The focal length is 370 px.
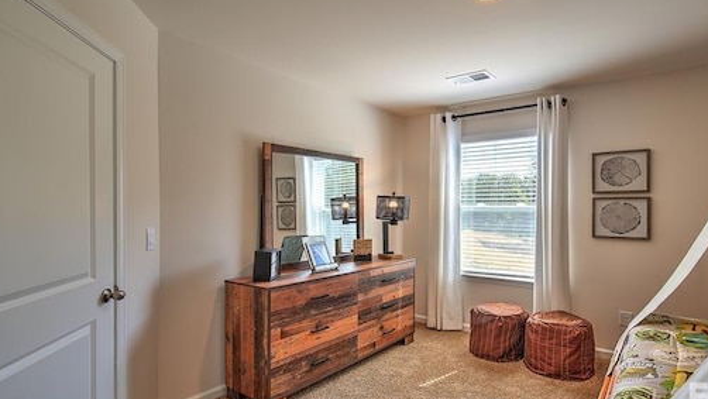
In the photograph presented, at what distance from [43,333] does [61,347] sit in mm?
125

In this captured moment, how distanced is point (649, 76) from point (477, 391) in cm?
285

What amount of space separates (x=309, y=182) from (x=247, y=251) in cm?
79

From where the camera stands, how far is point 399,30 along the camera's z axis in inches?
89.6

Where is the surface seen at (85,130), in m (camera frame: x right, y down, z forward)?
(-1.09, -0.28, 1.63)

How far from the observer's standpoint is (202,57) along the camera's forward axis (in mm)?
2584

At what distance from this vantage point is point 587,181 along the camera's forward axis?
316cm

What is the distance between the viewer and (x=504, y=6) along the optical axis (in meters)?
1.97

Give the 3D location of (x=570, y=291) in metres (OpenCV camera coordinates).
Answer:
(1.98, 0.83, 3.19)

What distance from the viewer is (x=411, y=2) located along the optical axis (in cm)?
196

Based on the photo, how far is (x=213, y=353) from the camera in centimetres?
256

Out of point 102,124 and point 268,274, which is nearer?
point 102,124

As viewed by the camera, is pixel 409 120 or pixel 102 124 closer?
pixel 102 124

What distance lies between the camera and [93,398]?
65.4 inches

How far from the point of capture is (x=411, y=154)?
4.29 m

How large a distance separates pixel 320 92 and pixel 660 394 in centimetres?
310

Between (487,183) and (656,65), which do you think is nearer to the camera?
(656,65)

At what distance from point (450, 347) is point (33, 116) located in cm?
328

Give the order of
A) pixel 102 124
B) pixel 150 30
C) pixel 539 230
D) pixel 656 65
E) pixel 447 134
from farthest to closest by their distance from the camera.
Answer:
pixel 447 134 → pixel 539 230 → pixel 656 65 → pixel 150 30 → pixel 102 124

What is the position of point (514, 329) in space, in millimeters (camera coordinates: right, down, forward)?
(1363, 1098, 2999)

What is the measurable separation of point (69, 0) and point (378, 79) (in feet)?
6.85

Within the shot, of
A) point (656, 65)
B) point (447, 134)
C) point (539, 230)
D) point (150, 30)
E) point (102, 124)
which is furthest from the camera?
point (447, 134)

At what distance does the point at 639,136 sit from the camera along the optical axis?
2.92m
